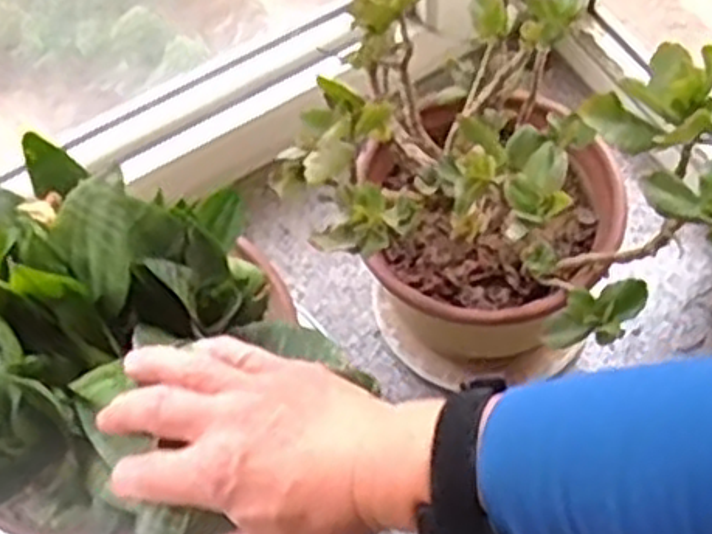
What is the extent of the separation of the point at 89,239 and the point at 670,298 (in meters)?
0.465

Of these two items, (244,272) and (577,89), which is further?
(577,89)

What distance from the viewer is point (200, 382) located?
1.505 ft

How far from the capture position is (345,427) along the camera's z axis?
0.419m

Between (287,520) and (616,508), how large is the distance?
5.71 inches

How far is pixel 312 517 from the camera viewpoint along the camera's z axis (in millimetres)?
408

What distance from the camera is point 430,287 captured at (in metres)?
0.638

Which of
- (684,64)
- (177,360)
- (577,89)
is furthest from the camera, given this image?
(577,89)

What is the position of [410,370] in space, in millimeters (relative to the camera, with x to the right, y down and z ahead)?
(43, 80, 739)

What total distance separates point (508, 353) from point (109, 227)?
1.066 ft

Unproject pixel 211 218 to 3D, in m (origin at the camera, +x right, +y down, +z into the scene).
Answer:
(-0.089, -0.030, 0.619)

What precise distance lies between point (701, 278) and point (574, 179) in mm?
167

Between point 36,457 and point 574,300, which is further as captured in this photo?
point 574,300

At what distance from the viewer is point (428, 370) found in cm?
73.0

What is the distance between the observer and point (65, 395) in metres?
0.512

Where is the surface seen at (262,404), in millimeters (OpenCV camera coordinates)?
(-41, 62, 434)

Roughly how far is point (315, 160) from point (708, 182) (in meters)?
0.222

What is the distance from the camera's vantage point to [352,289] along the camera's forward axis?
30.96 inches

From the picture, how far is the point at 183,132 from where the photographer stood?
80.3 cm

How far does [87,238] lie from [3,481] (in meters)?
0.129

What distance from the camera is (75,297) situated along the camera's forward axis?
0.522 meters

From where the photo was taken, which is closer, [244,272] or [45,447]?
[45,447]

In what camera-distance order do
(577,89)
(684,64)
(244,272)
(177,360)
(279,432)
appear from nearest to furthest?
1. (279,432)
2. (177,360)
3. (684,64)
4. (244,272)
5. (577,89)
